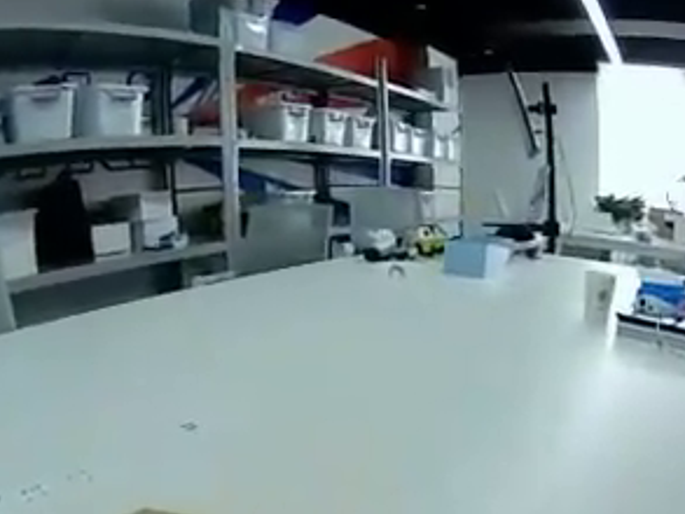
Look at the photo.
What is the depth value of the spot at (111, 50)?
Approximately 213 cm.

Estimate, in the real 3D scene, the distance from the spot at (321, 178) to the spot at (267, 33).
Looks like 132 cm.

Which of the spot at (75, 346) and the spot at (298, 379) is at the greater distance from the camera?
Farther: the spot at (75, 346)

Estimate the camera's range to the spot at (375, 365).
The camera is 62 cm from the spot at (375, 365).

